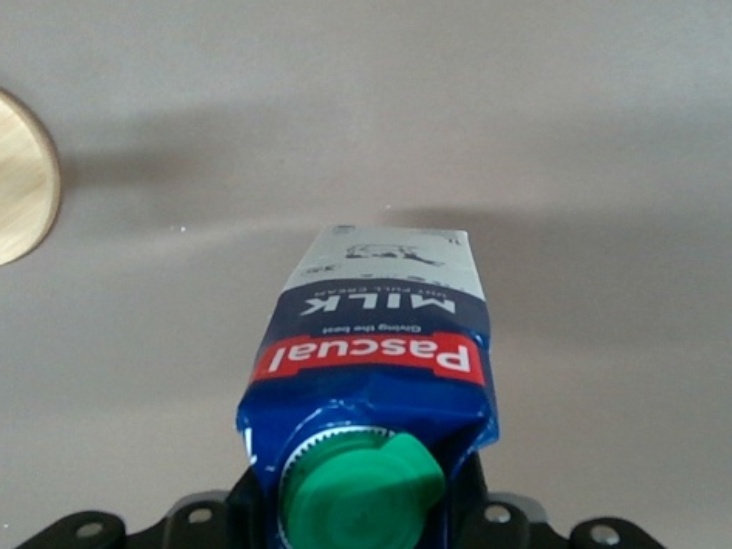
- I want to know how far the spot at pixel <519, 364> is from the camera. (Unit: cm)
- The spot at pixel <519, 364> is at a depth of 41.5 centimetres.
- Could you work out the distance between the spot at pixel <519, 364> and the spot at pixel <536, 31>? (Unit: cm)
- The actual distance between the spot at pixel <519, 364> and the spot at pixel <536, 31> is close to 22.0 centimetres.
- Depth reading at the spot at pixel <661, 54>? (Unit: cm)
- From where the picture was taken, the spot at pixel <661, 54> is about 36.0 centimetres away.
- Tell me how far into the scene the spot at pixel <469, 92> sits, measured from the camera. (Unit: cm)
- The distance from the camera to the spot at pixel <469, 92> comes out to 37.5 centimetres.
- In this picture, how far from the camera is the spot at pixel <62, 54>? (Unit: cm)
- In this image, the depth of the spot at pixel <62, 54> is roughly 39.0 centimetres.
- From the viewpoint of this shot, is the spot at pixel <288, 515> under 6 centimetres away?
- No.
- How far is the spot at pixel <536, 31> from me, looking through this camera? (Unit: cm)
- Relative to the camera, the spot at pixel <536, 31> sits at a depth of 36.3 centimetres.
